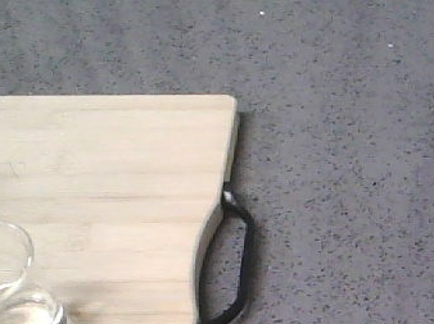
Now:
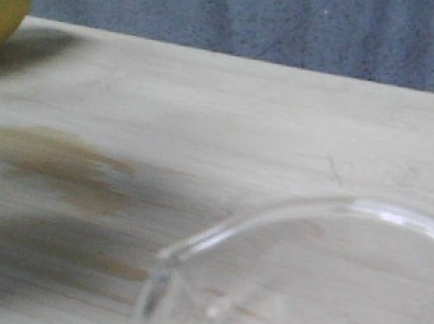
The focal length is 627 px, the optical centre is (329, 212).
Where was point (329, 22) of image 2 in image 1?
[5, 31]
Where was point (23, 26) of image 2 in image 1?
out of view
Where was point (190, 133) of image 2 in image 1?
out of view
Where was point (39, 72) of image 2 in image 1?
out of view
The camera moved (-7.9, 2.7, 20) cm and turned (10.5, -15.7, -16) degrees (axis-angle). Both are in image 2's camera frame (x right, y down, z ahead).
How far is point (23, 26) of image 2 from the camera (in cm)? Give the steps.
Match in image 1: out of view, so can't triangulate
Depth by eye ~ 33.5 cm
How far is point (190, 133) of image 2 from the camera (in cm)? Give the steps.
Match in image 1: out of view, so can't triangulate
Depth by eye ~ 24.5 cm
